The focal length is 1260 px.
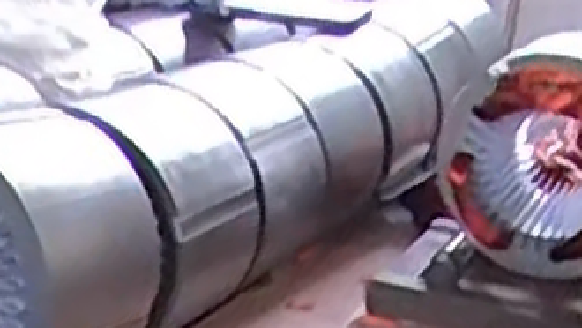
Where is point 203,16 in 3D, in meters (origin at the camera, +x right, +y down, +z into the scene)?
(-0.078, -0.132, 1.134)

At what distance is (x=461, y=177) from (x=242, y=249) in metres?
0.191

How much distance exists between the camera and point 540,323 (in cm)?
87.2

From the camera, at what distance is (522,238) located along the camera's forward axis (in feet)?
2.999

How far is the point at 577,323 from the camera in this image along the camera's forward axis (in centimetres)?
86.8

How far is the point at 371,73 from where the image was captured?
1.080 metres

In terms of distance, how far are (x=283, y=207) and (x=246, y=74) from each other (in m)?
0.111

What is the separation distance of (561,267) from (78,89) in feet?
1.230

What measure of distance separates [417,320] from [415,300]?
0.053 feet

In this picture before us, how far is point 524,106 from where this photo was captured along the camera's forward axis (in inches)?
34.86

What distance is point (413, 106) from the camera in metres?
1.102

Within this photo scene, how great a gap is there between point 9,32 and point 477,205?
358 mm

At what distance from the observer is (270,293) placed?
3.038 feet

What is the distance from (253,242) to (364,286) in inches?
5.44

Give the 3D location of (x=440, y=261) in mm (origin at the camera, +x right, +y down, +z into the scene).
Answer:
(106, 70, 895)

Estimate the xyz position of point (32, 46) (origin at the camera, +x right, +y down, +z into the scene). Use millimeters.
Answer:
(-184, -84, 902)

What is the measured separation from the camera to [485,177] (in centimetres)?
90.7

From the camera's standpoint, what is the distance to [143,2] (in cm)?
115.5
